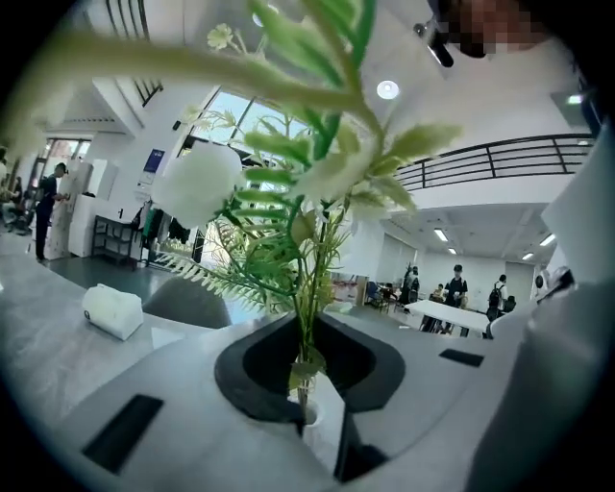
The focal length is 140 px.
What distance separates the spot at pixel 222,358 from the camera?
0.09 m.

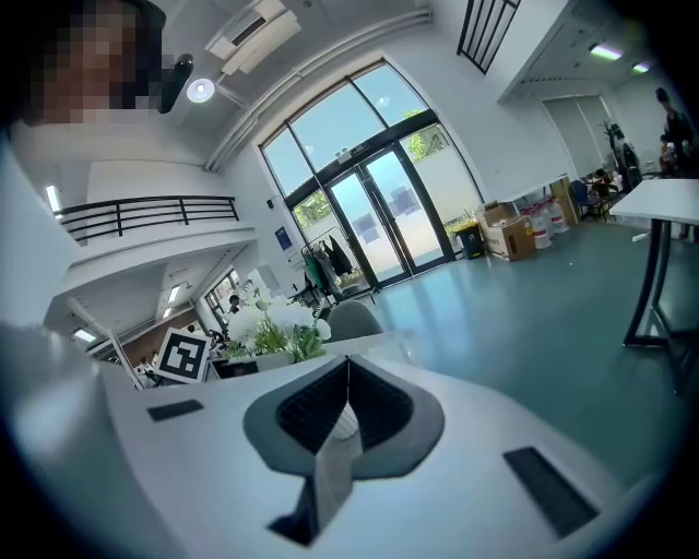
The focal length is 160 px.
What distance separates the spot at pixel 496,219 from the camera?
1.88 m.

